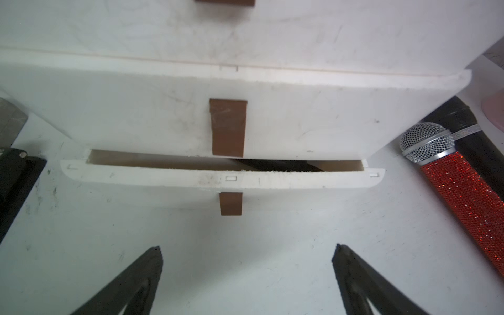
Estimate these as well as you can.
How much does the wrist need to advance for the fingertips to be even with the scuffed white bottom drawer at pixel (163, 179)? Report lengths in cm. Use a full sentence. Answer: The remaining forward travel before the fingers are even with the scuffed white bottom drawer at pixel (163, 179) is 5.3 cm.
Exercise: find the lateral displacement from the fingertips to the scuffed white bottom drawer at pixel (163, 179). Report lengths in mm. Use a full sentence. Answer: With respect to the gripper tips, the lateral displacement of the scuffed white bottom drawer at pixel (163, 179) is 66 mm to the left.
